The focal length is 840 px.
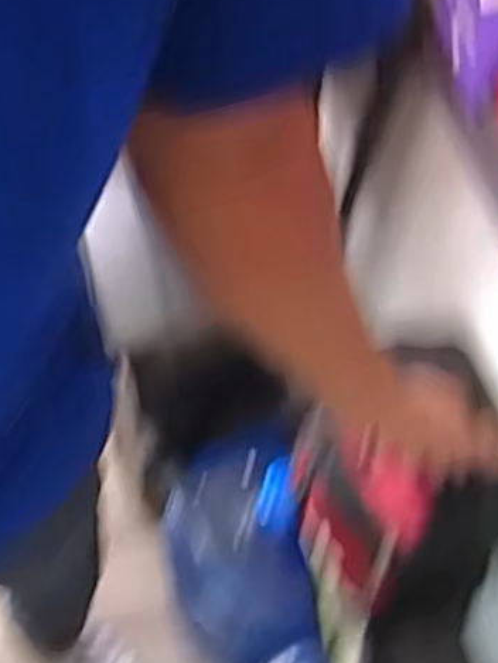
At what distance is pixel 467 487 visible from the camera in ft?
2.32

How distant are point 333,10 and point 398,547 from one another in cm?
50.1

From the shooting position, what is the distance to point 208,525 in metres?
0.95

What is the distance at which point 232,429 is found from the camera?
0.96m

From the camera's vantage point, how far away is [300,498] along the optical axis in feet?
2.69

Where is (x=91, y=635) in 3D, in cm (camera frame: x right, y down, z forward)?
(-22.2, 43.2, 113.7)

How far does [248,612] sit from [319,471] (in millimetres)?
254

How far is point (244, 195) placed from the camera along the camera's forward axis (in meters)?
0.45

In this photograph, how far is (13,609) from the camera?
1143 mm

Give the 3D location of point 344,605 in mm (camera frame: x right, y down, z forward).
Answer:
(92, 270, 824)

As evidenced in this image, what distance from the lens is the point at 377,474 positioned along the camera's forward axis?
72.0cm

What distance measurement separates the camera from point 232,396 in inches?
37.93

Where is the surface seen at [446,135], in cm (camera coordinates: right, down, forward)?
(15.1, -15.1, 72.9)

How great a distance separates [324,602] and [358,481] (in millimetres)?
183

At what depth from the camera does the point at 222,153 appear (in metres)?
0.44

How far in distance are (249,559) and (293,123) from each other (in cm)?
61.8

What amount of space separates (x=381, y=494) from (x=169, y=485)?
329 millimetres

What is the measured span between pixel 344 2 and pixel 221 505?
69.9 cm
